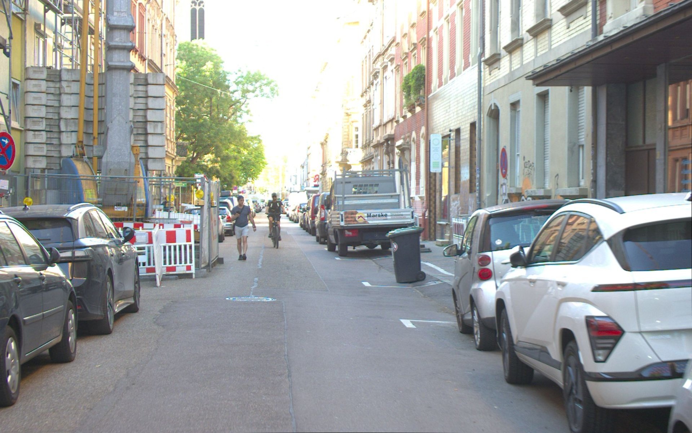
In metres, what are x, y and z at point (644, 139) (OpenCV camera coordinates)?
(5.06, -1.21, 20.79)

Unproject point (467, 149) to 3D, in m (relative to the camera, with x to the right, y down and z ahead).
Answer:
(3.88, -1.94, 38.64)

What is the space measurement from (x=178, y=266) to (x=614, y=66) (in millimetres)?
10126

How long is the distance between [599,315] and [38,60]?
26.0 meters

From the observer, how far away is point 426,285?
76.1 feet

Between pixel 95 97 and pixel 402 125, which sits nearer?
pixel 95 97

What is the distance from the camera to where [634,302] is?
7454mm

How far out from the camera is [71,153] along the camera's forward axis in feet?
92.6

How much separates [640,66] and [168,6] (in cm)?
4901

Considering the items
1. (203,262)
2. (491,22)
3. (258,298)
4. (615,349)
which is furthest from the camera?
(491,22)

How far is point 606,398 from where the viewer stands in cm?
764

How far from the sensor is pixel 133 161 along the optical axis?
26.4 metres

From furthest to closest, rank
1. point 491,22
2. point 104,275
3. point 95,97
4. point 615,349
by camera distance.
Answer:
point 491,22 → point 95,97 → point 104,275 → point 615,349

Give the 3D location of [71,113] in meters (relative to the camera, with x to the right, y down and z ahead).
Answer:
(-6.22, -2.25, 28.19)

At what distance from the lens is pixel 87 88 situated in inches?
1109

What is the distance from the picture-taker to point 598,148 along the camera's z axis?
22.4m

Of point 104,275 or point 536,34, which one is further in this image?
point 536,34

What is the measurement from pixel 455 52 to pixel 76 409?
34.1m

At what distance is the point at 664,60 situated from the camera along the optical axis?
1741 cm

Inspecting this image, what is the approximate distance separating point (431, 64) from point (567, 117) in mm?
22166

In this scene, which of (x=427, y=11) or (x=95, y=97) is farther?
(x=427, y=11)

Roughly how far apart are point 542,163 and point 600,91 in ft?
16.0

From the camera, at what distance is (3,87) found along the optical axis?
27.5 m
